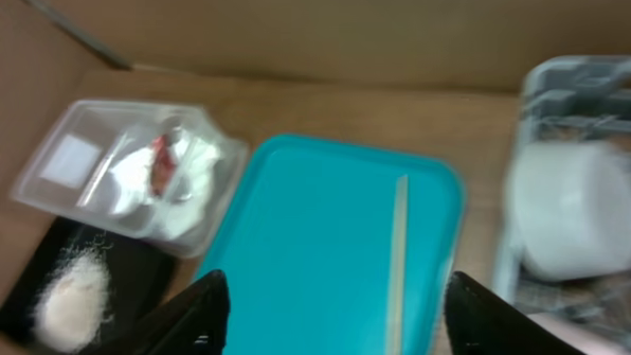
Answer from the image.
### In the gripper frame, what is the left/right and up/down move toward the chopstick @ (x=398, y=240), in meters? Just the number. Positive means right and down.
(+0.071, +0.177)

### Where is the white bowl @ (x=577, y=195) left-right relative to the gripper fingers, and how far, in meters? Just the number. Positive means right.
+0.167

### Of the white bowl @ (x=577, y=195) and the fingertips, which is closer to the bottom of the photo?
the fingertips

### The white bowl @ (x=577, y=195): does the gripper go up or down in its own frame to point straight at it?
down

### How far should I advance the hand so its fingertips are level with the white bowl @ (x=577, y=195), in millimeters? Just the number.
136

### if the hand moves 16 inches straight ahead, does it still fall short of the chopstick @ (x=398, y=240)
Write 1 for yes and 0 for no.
0

